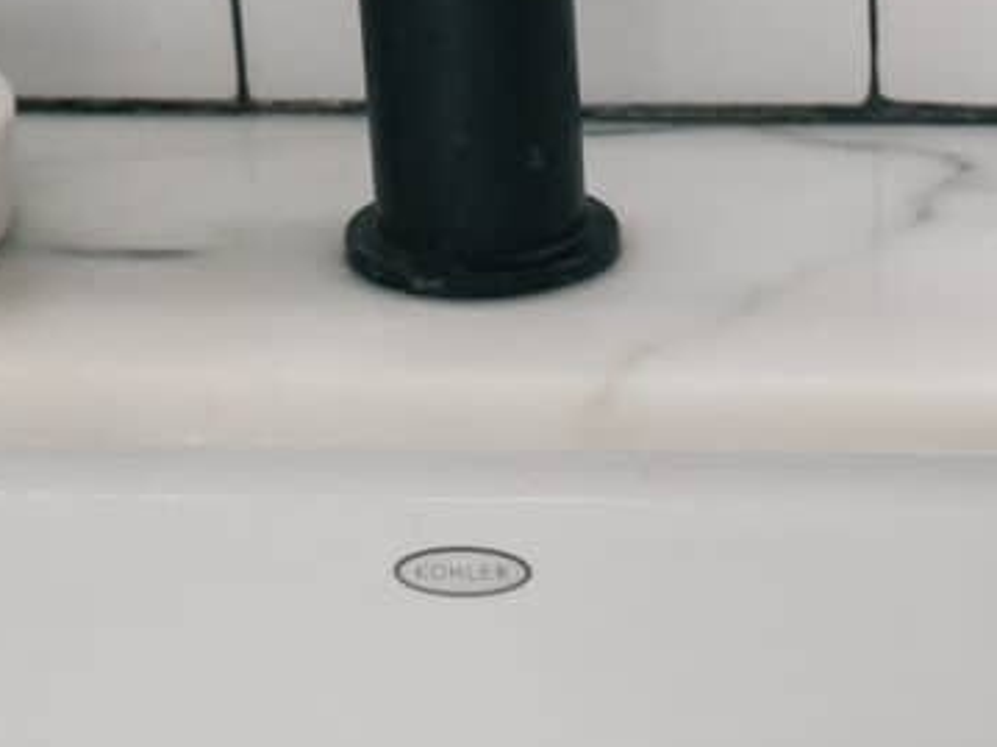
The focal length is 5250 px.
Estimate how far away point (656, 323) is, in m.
1.108
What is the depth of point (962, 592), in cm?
111.4
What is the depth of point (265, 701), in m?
1.126
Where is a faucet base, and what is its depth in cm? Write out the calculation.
Location: (481, 276)
Edges: (351, 262), (615, 256)
Span in pixels = √((615 − 351)² + (262 − 256)²) = 264 px
Actual span ≈ 5.7 cm
Distance = focal length × actual span / span in pixels = 5250 × 5.7 / 264 = 113.4 cm
